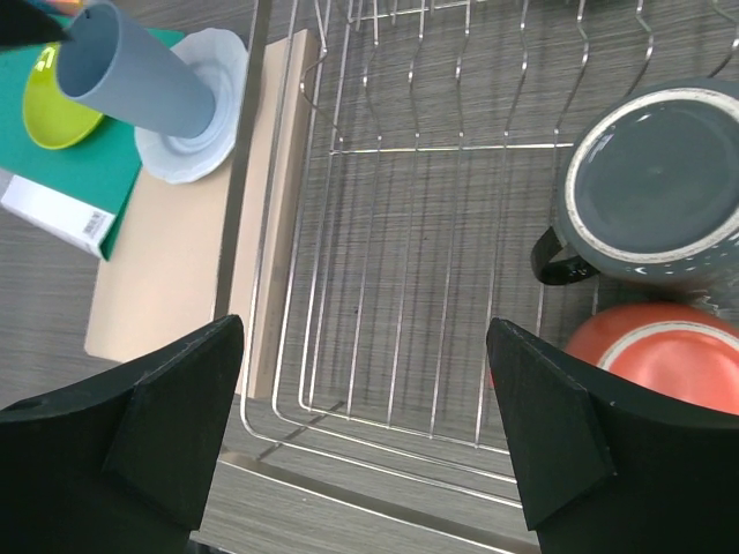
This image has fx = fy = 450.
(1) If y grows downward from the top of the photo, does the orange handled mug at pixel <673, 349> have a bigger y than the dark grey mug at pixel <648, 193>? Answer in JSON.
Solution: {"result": "yes"}
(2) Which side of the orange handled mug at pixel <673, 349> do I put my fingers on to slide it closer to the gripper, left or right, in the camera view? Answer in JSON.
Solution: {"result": "right"}
